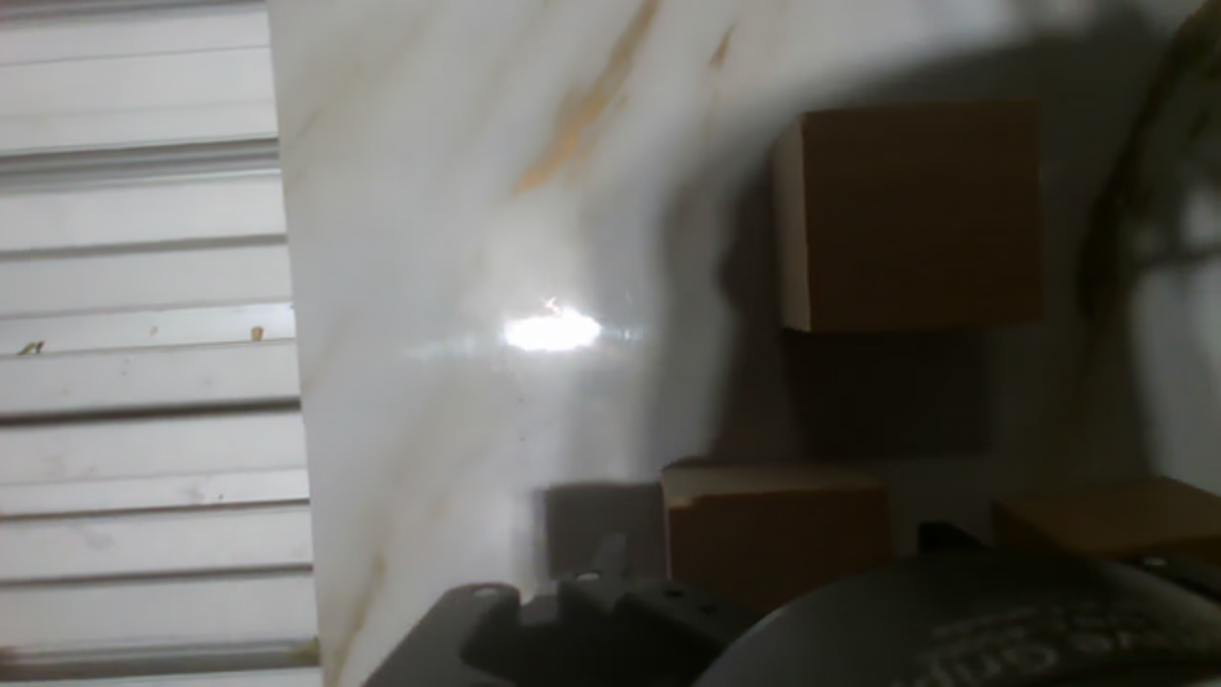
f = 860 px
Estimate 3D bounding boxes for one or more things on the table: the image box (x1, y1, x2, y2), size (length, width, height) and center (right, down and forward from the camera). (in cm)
1. brown wooden block: [775, 101, 1044, 332], [5.2, 4.8, 4.7], [6.7, -2.8, 21.0] cm

